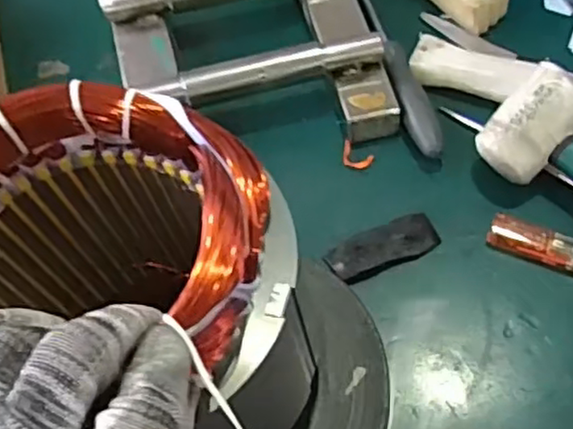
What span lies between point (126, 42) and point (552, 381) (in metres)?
0.38

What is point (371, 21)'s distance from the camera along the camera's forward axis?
51.2cm

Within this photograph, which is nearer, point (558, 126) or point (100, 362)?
point (100, 362)

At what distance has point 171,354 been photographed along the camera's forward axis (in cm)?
21.0

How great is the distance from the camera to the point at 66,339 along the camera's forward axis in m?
0.20

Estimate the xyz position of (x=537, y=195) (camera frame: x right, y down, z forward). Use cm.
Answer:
(17.5, -1.4, 42.8)

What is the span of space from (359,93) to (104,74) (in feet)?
0.66

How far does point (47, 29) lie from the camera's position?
0.58 meters

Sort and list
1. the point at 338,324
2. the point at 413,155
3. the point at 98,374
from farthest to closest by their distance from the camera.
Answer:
the point at 413,155 → the point at 338,324 → the point at 98,374

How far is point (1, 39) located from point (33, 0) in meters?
0.05

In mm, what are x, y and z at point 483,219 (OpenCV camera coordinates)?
(136, 3, 426)

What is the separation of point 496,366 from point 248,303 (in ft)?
0.62

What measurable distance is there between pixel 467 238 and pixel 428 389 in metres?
0.11

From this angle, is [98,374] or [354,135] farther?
[354,135]

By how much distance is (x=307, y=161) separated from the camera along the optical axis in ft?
1.57

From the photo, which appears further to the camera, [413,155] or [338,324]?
[413,155]

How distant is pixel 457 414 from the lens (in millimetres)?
361

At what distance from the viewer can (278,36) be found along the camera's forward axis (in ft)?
1.80

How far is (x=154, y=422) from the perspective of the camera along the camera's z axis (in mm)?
185

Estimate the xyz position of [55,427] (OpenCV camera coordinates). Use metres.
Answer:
(-0.062, 0.061, 0.191)

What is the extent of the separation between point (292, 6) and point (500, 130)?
222 millimetres

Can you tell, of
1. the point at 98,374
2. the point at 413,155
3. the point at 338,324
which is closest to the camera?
the point at 98,374

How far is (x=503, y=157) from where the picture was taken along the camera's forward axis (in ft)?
1.32
